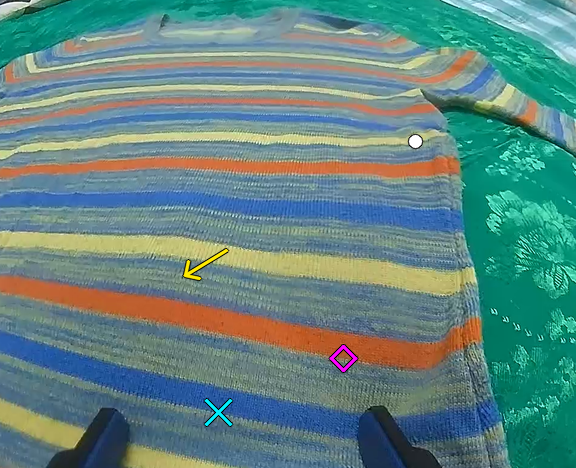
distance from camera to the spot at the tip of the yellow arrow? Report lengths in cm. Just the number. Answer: 12.8
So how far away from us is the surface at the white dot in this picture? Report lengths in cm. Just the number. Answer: 17.8
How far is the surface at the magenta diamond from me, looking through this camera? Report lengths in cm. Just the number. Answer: 10.8
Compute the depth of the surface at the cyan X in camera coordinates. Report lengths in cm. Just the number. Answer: 9.7
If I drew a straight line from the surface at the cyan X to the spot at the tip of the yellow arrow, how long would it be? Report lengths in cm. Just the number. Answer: 5.1
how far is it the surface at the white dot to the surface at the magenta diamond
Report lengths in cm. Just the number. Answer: 12.0
